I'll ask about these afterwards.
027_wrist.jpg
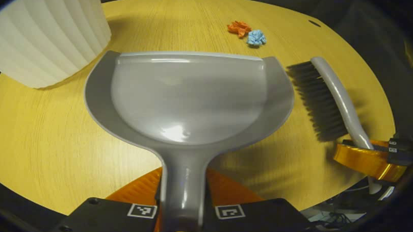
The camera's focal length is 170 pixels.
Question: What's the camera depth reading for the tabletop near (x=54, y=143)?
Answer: 0.138m

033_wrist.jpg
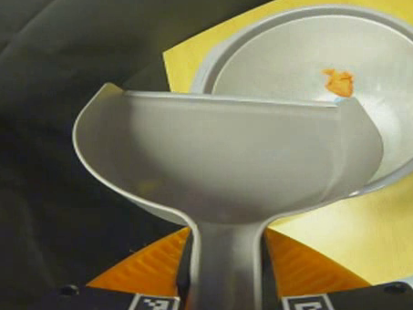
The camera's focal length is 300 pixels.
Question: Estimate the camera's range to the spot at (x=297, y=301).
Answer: 0.074m

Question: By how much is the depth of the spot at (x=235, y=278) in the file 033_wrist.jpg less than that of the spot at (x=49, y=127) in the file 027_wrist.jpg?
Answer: 0.029m

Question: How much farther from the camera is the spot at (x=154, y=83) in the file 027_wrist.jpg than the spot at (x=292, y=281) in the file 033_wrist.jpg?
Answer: 0.094m

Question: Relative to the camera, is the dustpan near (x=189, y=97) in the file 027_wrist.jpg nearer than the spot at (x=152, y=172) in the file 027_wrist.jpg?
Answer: no

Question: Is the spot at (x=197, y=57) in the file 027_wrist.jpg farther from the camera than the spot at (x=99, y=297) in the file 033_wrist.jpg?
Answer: yes

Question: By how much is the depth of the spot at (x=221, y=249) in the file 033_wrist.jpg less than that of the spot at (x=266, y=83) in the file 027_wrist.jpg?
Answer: 0.078m

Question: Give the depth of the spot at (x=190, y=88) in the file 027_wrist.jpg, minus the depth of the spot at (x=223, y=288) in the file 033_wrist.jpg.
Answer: 0.084m

